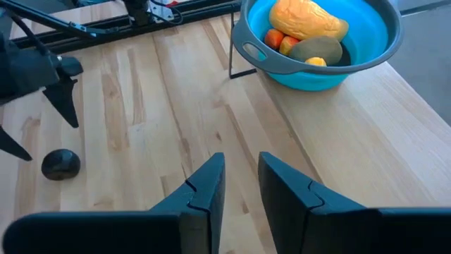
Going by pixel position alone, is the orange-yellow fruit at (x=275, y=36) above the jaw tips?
yes
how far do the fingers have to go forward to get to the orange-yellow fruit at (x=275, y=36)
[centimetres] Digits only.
27.9
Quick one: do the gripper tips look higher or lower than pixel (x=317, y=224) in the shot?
higher
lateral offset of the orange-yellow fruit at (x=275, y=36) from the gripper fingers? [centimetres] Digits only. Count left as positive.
-6.6
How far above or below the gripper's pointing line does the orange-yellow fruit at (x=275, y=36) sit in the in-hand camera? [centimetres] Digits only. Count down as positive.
-6.1
